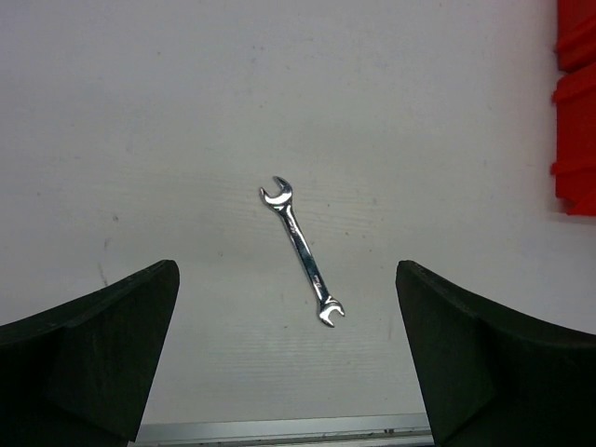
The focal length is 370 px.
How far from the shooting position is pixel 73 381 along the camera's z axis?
0.082m

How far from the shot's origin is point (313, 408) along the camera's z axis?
332 millimetres

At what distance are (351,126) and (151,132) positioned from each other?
0.188m

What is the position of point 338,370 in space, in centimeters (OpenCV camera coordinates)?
(3.6, 13.3, 34.1)

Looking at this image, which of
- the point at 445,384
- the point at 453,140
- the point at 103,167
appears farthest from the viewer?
the point at 453,140

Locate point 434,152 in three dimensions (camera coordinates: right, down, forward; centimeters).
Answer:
(14.2, -8.1, 38.5)

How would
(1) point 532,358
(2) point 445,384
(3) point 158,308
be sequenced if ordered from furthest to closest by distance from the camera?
1. (3) point 158,308
2. (2) point 445,384
3. (1) point 532,358

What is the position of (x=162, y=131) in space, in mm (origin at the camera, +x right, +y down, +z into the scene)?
(-120, -85, 316)

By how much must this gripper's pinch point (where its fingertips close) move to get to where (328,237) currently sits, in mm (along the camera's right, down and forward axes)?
(32, -8, 198)

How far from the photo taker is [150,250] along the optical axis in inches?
12.07

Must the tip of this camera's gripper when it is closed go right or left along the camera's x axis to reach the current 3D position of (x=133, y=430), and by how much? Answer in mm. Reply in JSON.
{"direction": "left", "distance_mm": 46}

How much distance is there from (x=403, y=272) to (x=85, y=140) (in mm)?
285

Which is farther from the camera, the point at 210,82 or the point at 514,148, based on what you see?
the point at 514,148

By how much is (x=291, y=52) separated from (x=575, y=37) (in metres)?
0.327

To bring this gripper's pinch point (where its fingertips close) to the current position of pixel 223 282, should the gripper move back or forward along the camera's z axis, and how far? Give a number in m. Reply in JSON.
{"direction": "forward", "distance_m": 0.171}

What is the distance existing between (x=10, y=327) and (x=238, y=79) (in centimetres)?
30.3

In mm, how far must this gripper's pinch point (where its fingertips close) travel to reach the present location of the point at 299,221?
194

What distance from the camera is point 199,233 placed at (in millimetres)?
318

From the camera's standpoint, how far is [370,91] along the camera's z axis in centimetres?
37.1

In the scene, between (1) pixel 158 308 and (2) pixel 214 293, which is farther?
(2) pixel 214 293

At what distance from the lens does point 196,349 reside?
1.018 feet

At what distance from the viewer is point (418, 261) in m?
0.371

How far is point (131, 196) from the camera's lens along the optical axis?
306 mm

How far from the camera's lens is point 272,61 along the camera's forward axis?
0.347 m

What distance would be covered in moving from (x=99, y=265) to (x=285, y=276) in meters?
0.157

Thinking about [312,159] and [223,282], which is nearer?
[223,282]

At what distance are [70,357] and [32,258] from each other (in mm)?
258
